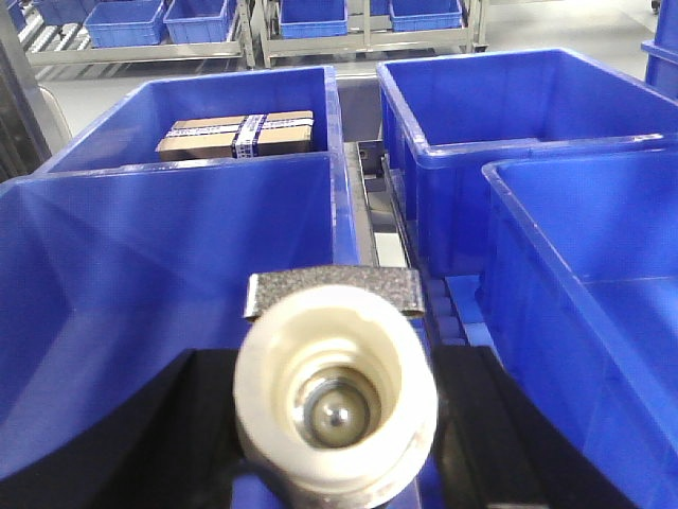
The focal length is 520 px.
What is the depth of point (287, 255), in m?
0.575
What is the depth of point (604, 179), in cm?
52.4
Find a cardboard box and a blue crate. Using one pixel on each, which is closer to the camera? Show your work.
Cardboard box: at (273, 133), depth ~ 80.9 cm
Blue crate: at (443, 129), depth ~ 92.0 cm
Comparison: 80.9 < 92.0
Answer: cardboard box
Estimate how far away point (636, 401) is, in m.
0.267
